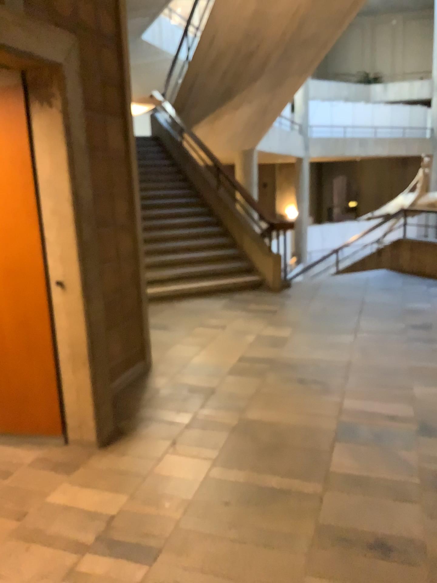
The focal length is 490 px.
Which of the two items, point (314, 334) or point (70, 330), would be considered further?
point (314, 334)

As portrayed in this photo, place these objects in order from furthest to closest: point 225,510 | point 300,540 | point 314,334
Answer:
point 314,334 > point 225,510 > point 300,540

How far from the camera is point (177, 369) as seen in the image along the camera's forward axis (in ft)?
13.1

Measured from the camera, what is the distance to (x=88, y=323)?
8.91 ft

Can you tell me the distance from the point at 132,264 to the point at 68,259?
114 centimetres

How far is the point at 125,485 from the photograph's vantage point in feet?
8.26

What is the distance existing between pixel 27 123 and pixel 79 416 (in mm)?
1643

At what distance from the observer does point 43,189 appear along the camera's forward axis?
8.55 ft

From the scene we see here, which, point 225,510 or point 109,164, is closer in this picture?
point 225,510

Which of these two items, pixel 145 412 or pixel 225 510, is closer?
pixel 225 510

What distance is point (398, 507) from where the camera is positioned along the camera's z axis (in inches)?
88.6

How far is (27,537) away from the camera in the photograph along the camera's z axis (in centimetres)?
217

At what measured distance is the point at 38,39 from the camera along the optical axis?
2.28 metres

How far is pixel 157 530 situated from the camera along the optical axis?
2180 millimetres

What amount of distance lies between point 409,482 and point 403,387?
3.74 feet

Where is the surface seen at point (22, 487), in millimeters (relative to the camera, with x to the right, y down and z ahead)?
(-1002, 1040, 2539)

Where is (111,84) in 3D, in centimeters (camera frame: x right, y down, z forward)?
(-74, -140, 344)

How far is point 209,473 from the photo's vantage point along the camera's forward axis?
8.46 ft

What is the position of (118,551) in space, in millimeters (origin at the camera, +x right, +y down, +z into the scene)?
(-416, 1114, 2068)

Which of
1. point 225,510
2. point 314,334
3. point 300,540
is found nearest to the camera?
point 300,540

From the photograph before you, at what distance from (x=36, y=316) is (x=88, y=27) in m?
1.82

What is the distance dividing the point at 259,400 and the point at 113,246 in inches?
59.9

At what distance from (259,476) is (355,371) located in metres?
1.54
